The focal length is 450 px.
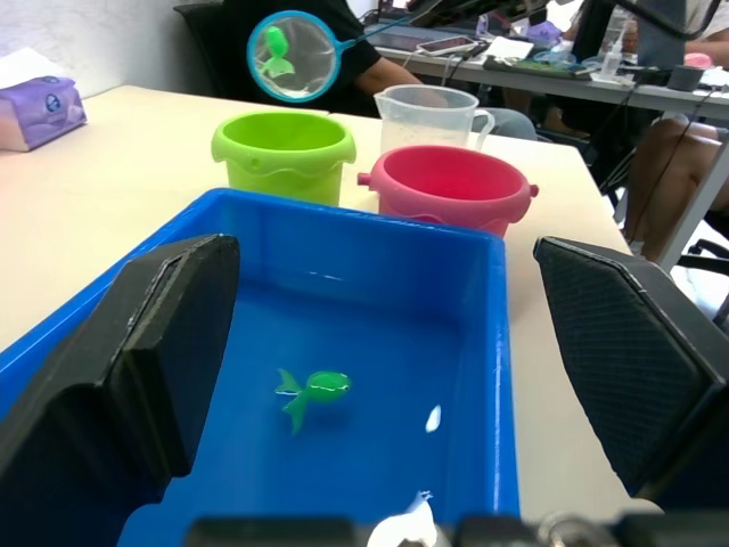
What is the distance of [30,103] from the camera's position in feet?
1.710

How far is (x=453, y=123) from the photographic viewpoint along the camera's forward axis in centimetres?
41.7

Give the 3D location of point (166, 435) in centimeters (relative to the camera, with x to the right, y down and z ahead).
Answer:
(-2.9, 2.4, 6.5)

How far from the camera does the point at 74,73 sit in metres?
0.706

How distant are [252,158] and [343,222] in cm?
9.6

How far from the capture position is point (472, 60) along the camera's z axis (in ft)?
3.812

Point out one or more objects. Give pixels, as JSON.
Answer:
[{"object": "clear cup", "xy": [429, 117]}]

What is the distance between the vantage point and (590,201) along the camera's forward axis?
0.511m

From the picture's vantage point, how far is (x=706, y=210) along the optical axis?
116.0 centimetres

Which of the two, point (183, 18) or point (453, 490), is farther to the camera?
point (183, 18)

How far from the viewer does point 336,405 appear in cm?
24.1

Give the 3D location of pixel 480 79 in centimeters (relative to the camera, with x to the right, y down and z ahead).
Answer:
(30.3, -50.3, 115.1)

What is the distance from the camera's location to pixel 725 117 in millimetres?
1011

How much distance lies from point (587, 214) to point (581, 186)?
0.081 m

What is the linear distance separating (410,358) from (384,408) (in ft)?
0.143

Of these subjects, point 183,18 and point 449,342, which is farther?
point 183,18

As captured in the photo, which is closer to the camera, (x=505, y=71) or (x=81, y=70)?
(x=81, y=70)

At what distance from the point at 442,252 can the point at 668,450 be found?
220 mm
